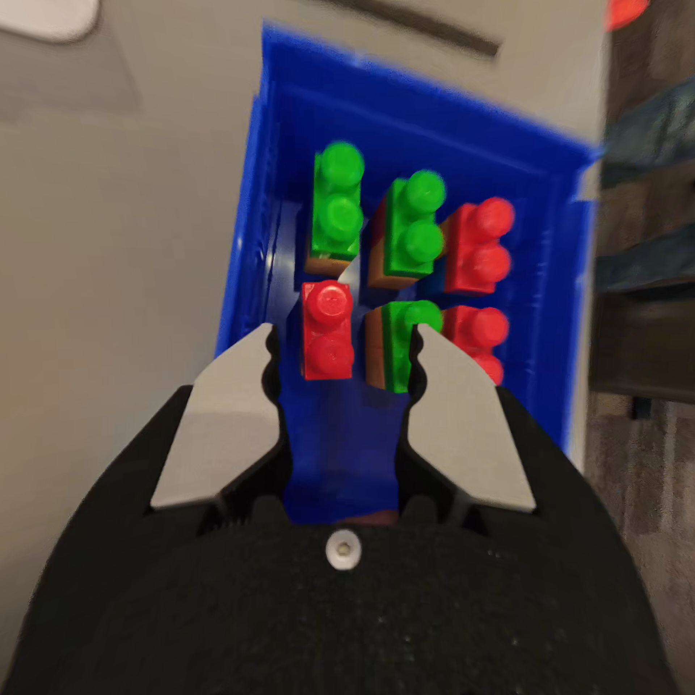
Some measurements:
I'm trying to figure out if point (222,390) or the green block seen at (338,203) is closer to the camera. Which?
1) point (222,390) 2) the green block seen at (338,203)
1) point (222,390)
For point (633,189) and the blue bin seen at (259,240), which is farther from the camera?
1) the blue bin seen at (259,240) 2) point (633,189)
2) point (633,189)
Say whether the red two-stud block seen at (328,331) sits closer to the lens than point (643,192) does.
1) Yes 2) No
1) Yes
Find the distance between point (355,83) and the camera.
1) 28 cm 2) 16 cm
2) 16 cm
